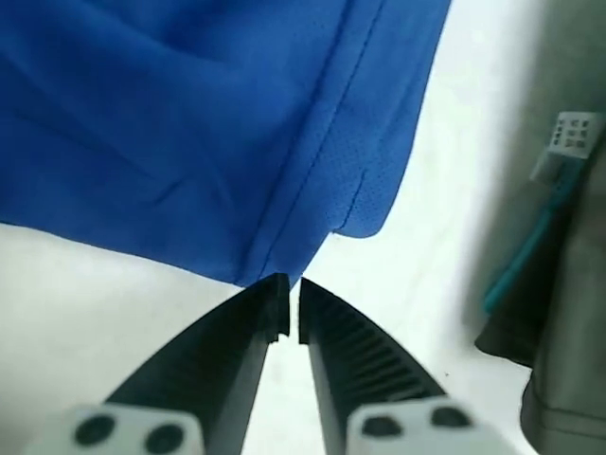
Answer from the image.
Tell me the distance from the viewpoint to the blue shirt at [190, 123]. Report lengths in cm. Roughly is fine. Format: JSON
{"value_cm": 13}

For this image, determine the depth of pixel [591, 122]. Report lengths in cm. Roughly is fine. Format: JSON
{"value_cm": 14}

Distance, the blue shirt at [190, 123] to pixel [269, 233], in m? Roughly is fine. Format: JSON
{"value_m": 0.04}

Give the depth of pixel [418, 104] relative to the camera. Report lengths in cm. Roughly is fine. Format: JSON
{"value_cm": 14}

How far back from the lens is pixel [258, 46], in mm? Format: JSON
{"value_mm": 126}

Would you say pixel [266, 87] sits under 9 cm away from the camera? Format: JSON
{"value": false}

